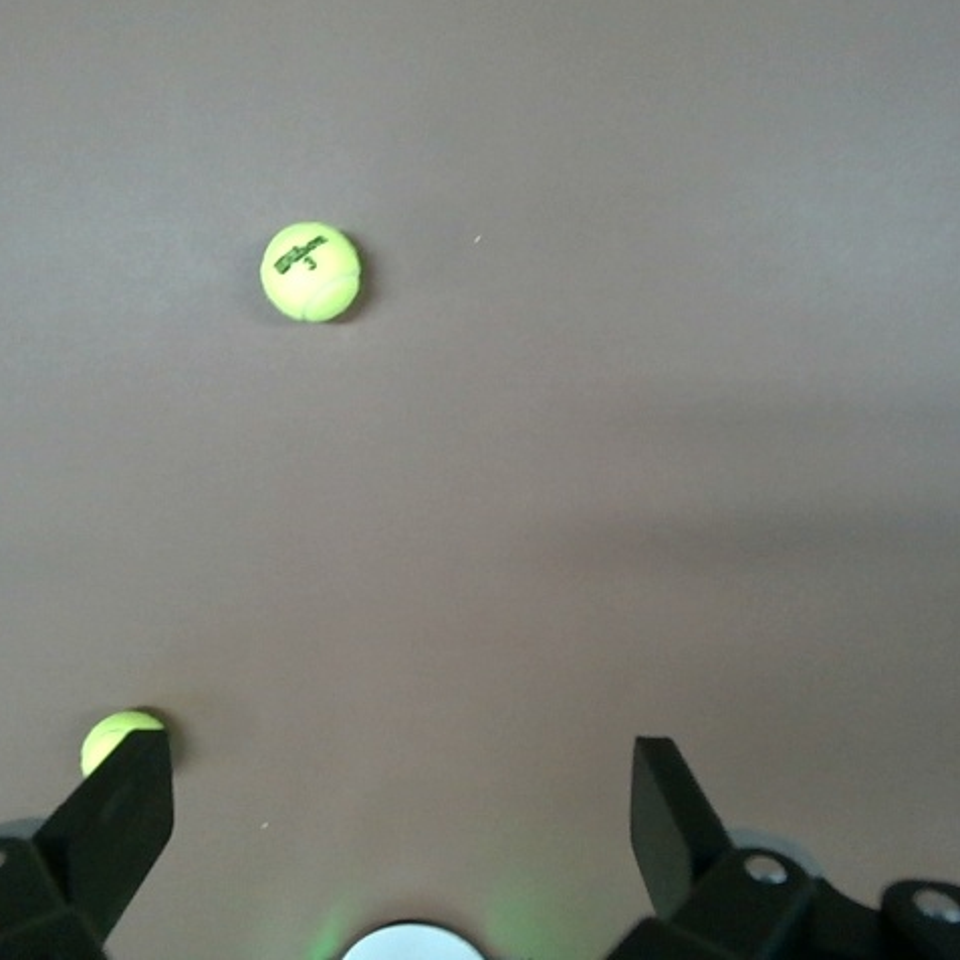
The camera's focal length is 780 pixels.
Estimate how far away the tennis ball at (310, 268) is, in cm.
52.8
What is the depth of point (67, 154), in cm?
57.5
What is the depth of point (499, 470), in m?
0.618
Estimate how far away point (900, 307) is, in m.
0.586
